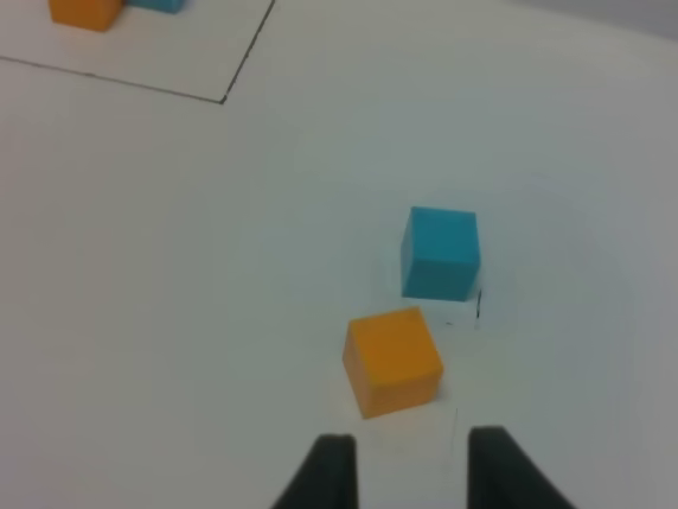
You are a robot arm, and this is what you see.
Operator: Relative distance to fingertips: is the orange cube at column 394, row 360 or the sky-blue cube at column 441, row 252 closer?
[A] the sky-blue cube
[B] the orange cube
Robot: [B] the orange cube
